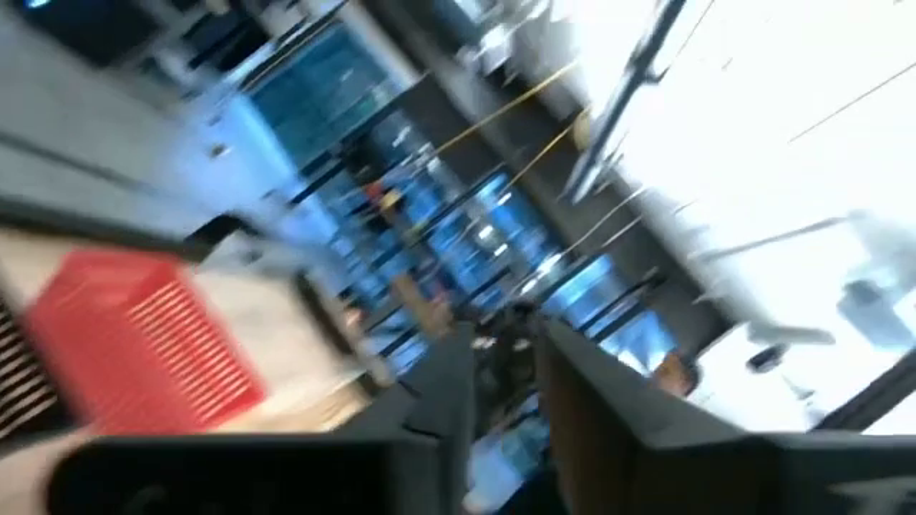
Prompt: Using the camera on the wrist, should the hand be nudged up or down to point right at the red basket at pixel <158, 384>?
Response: Down

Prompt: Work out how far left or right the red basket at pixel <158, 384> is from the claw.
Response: Left: 0.211 m

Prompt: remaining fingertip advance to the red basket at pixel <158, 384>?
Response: 0.159 m

